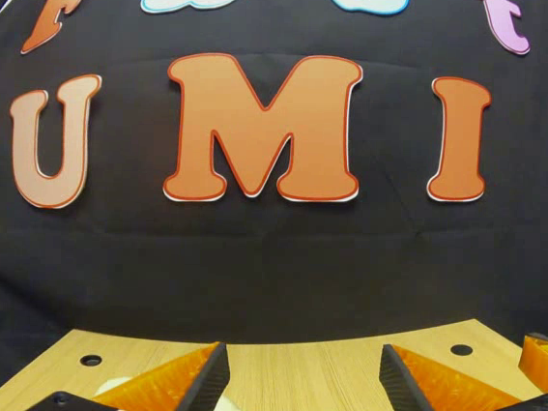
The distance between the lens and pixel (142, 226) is 633 mm.
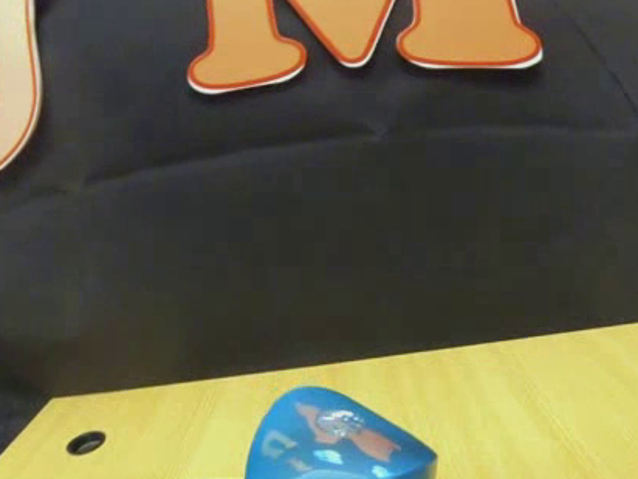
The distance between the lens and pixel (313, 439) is 90 mm.
